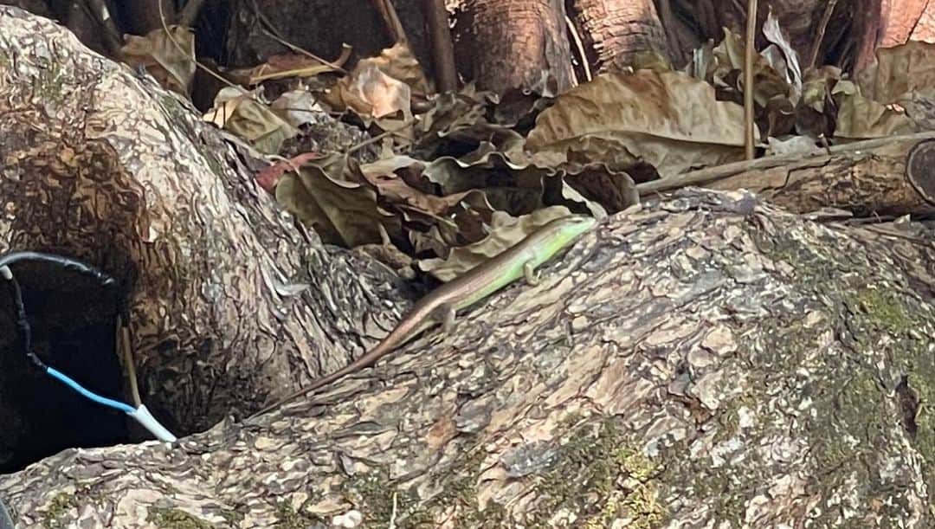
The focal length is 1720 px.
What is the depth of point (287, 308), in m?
0.96
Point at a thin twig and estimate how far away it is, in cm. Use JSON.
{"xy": [128, 359], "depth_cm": 93.3}
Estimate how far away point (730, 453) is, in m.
0.87
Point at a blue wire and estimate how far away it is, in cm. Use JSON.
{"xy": [89, 394], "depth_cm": 88.5}
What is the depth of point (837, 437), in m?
0.90
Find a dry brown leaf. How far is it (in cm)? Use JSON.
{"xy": [641, 122], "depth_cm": 113.0}
